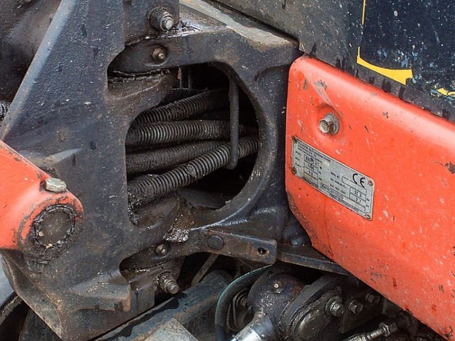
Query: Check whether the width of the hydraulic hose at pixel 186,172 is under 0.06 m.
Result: Yes.
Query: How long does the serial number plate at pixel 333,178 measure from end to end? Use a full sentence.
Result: The true length of the serial number plate at pixel 333,178, not its pixel size, is 0.12 m.
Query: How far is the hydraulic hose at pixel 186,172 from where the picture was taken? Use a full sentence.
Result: Looking through the camera, the hydraulic hose at pixel 186,172 is about 1.65 m away.
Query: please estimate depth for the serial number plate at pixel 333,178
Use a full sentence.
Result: The estimated depth of the serial number plate at pixel 333,178 from the camera is 1.59 m.
